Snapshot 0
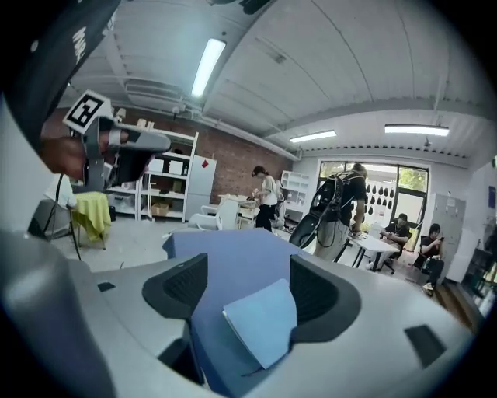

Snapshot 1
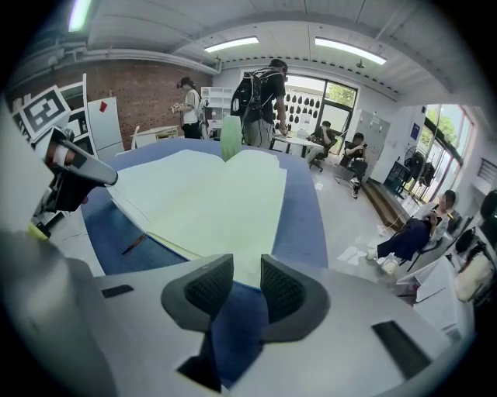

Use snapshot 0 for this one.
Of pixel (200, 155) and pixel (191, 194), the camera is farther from pixel (200, 155).
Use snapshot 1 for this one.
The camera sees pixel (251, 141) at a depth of 115 cm.
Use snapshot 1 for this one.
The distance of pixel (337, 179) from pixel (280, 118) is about 254 cm.
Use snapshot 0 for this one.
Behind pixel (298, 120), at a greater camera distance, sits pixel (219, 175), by 114 cm.
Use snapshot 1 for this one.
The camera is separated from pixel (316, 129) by 319 cm.
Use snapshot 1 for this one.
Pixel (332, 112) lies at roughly 269 cm from the camera.
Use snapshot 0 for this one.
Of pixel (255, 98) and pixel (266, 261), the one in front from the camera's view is pixel (266, 261).
